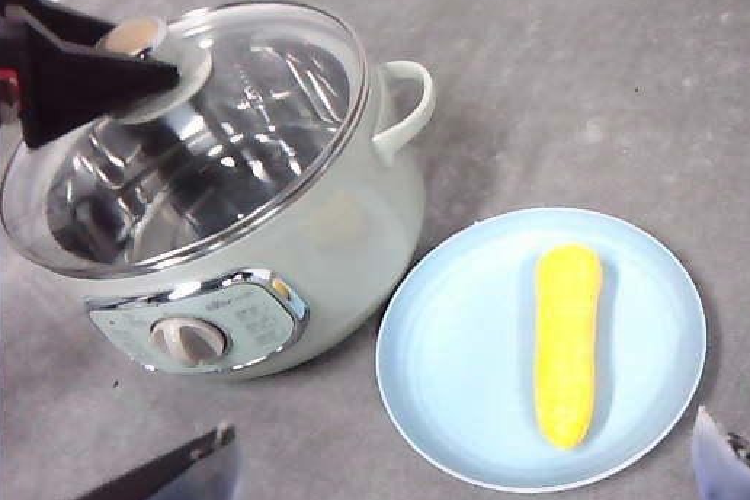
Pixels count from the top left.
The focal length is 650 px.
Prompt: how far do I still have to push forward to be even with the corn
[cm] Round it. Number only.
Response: 23

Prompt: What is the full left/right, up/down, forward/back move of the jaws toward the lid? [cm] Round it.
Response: left 21, then up 2, then forward 39

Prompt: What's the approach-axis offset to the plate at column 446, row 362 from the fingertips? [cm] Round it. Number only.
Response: 27

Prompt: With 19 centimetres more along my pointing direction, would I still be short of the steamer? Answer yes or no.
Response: yes

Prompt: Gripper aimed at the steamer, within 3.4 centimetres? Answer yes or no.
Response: no

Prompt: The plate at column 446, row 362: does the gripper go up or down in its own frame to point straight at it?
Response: down

